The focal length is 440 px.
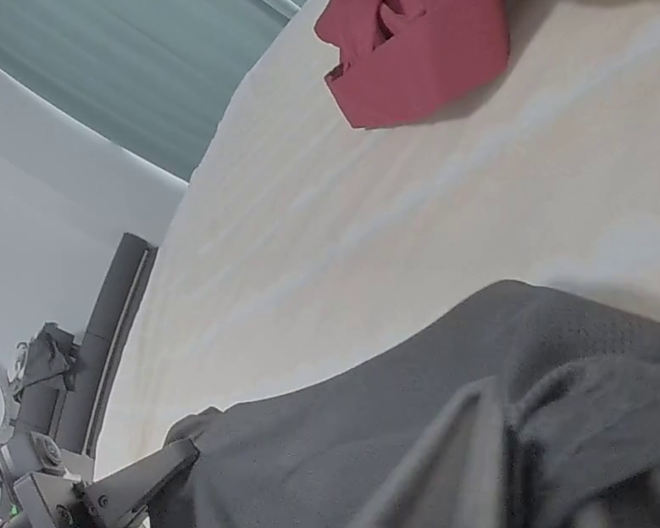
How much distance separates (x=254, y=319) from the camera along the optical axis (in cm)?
37.6

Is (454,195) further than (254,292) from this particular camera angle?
No

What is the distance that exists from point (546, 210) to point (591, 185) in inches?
0.78

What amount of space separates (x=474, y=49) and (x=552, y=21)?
0.043 meters

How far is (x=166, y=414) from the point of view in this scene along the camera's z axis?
559 millimetres

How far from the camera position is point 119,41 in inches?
79.84

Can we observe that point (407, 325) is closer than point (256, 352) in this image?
Yes

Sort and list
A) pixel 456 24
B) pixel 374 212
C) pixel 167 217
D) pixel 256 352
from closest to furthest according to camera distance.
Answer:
pixel 456 24
pixel 374 212
pixel 256 352
pixel 167 217

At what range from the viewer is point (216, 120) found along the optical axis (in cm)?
239.9

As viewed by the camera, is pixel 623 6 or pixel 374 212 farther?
pixel 374 212

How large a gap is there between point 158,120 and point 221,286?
2286 millimetres

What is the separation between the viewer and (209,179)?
1058 mm

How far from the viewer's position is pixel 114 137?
2.711m

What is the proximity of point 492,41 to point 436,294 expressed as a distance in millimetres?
119

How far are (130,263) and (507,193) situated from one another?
2801 mm

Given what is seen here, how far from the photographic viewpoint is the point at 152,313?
3.265ft

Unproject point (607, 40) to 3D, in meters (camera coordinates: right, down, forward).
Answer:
(0.105, -0.087, 0.133)

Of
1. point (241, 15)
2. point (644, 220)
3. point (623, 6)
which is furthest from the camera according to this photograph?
point (241, 15)

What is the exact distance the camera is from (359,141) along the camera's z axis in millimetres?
319

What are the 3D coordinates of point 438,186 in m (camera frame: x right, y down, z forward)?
(0.051, -0.036, 0.206)

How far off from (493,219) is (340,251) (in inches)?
4.99

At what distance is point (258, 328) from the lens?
0.360 metres

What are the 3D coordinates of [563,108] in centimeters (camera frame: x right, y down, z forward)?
(8.8, -5.9, 14.5)
